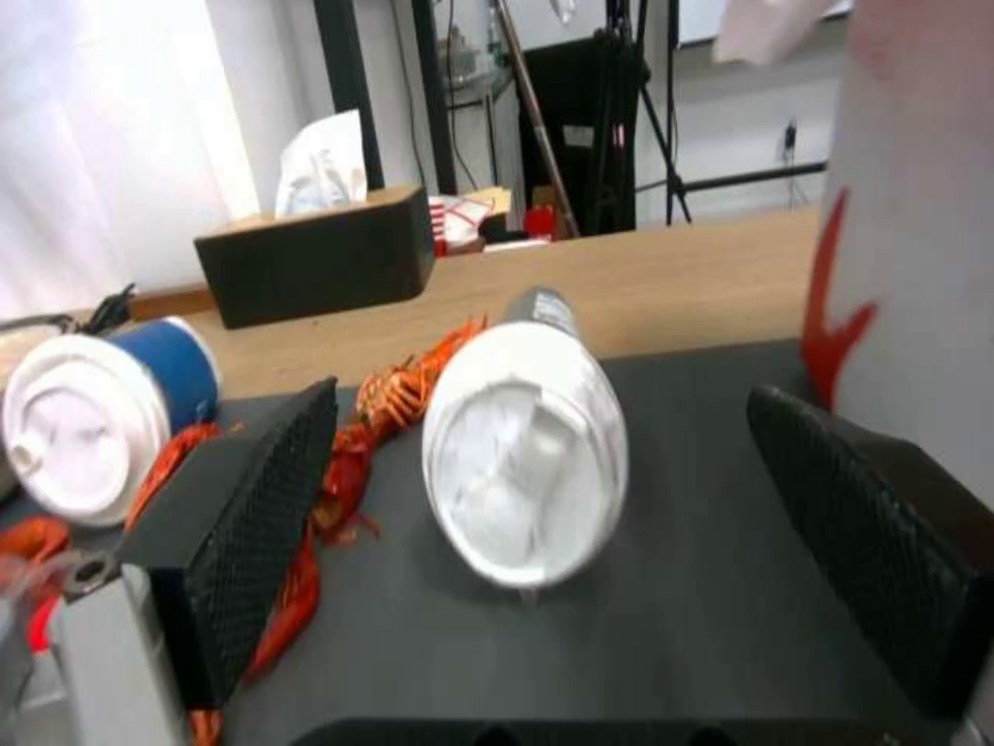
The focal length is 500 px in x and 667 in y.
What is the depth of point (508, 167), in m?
2.082
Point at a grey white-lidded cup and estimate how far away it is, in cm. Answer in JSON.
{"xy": [524, 455], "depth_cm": 20.1}
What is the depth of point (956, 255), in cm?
14.0
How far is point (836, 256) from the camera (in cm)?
22.2
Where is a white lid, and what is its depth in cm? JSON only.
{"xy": [94, 421], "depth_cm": 28.8}
